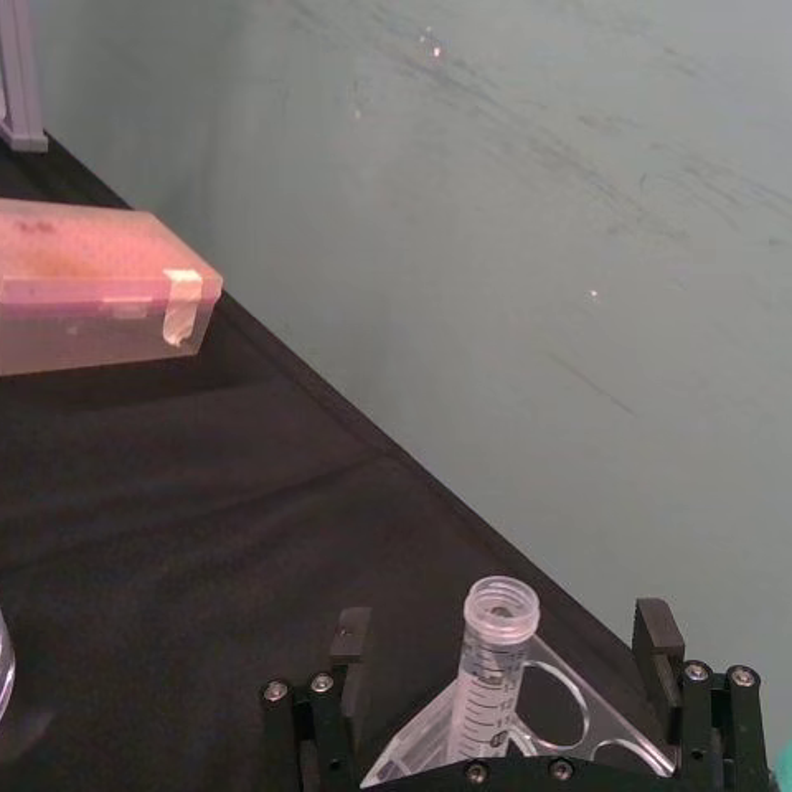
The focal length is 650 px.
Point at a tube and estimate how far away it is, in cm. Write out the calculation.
Pixel: (490, 683)
Opposite edges: (459, 667), (522, 676)
Apparent size = √((522 - 459)² + (676 - 667)²) = 64 px
True size ≈ 1.6 cm
Depth = focal length · true size / apparent size = 650 · 1.6 / 64 = 16.2 cm
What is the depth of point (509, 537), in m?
0.812
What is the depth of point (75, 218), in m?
0.353
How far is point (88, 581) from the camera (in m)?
0.249
